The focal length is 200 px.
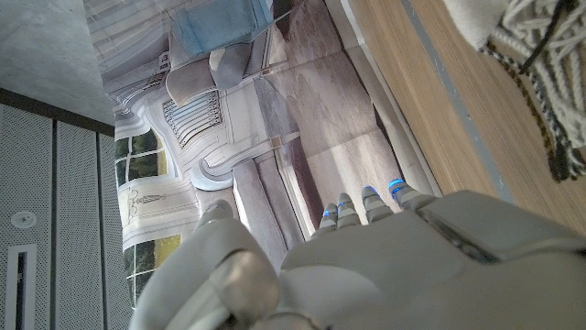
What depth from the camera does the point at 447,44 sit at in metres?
0.233

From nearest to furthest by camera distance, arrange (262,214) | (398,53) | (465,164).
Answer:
(465,164) < (398,53) < (262,214)

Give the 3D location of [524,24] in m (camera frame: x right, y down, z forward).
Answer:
(0.151, -0.091, 0.133)

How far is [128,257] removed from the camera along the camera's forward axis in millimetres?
588

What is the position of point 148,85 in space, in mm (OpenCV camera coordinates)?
(-479, -271, 669)

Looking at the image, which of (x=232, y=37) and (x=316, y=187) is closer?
(x=316, y=187)

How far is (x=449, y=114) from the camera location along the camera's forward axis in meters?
0.272

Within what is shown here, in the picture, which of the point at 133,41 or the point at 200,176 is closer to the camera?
the point at 200,176

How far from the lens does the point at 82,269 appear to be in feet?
3.334

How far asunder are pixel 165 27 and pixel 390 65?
821mm

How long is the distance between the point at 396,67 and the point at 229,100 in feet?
1.292

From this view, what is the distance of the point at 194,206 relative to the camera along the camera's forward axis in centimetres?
62.1

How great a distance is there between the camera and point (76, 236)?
103.0 centimetres

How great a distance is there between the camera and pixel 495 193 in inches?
9.15

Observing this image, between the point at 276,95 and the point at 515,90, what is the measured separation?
42.5cm

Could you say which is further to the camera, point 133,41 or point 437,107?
point 133,41

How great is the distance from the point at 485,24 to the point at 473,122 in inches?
5.06

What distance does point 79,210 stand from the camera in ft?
3.502

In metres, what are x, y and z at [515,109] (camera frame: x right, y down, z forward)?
(0.193, -0.053, 0.177)

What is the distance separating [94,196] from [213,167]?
3.567 feet

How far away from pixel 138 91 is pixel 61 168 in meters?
0.829

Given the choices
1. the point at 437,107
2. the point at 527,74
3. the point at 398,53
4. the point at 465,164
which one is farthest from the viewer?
the point at 398,53

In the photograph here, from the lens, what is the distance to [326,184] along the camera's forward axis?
433 millimetres
